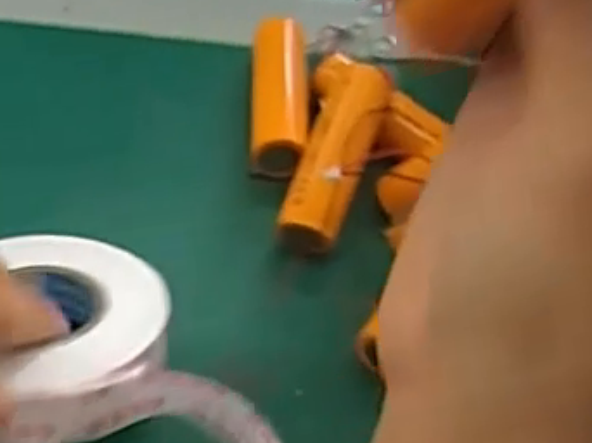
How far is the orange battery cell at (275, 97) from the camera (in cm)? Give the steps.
Edge pixels: (281, 17), (277, 177)
Actual span: about 6.4 cm
Span in pixels = sqrt((281 - 277)^2 + (177 - 17)^2) = 160 px
Focal length: about 1000 px
Distance = focal length * actual span / span in pixels = 1000 * 6.4 / 160 = 40.0 cm
